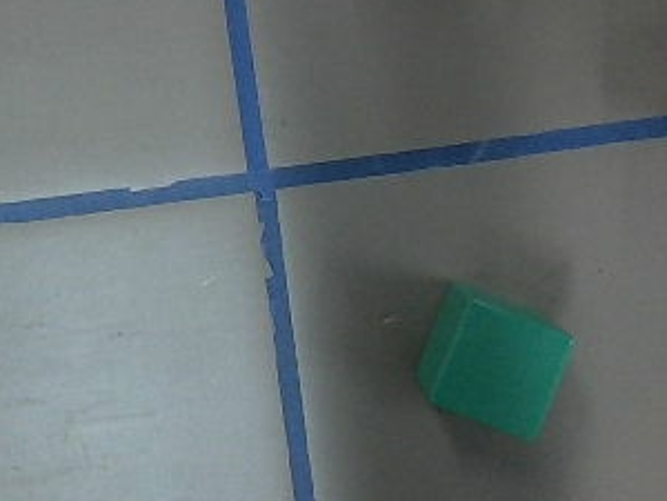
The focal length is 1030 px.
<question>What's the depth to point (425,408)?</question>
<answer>0.50 m.</answer>
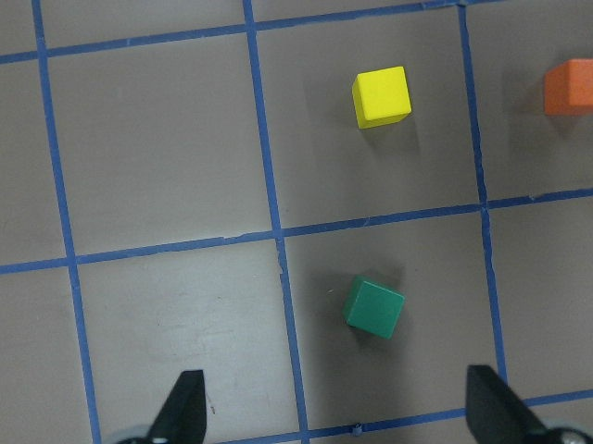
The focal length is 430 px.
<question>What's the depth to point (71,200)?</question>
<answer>0.49 m.</answer>
